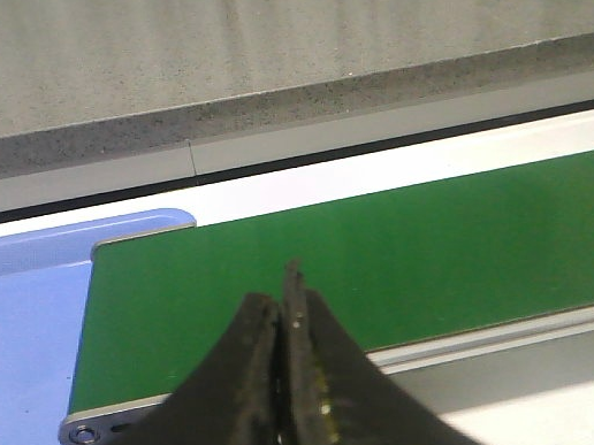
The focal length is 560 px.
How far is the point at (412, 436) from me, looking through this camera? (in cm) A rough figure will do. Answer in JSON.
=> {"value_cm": 7}
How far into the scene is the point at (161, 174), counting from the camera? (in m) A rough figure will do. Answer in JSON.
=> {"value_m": 0.60}
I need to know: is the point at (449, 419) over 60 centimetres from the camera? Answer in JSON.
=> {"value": false}
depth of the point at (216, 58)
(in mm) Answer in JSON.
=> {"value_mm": 658}
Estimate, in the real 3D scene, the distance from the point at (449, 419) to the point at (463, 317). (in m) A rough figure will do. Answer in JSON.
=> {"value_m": 0.08}
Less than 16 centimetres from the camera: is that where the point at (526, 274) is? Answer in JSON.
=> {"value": false}
